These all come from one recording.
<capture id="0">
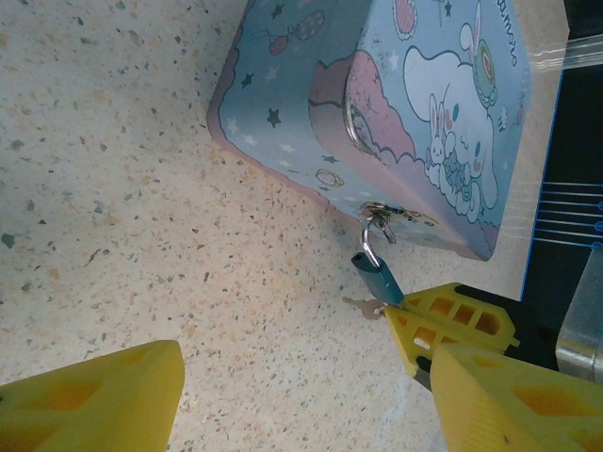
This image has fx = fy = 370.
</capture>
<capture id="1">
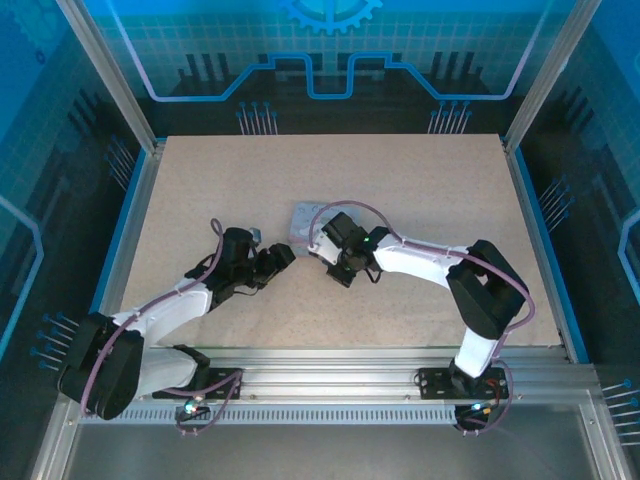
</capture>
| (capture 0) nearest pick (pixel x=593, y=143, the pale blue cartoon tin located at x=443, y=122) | pale blue cartoon tin located at x=443, y=122 |
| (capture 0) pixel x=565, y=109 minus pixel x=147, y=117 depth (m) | 0.571 |
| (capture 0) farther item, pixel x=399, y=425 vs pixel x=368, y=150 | pixel x=399, y=425 |
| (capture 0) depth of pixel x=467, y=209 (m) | 0.180 |
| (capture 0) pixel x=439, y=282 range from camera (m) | 0.361 |
